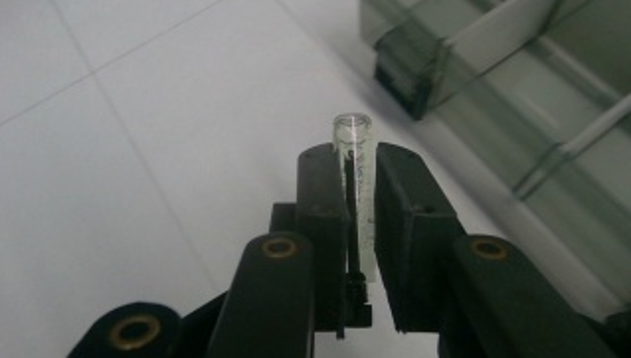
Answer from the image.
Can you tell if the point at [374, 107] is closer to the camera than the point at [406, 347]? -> Nope
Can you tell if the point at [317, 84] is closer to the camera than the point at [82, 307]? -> Nope
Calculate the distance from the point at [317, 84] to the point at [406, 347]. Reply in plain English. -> approx 10.9cm
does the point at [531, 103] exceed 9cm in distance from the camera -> Yep
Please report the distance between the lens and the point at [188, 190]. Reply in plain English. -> Approximately 17.2cm.
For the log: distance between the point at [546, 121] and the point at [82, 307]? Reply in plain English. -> Roughly 19.0cm in a straight line.
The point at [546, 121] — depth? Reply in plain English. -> Depth: 16.9cm.
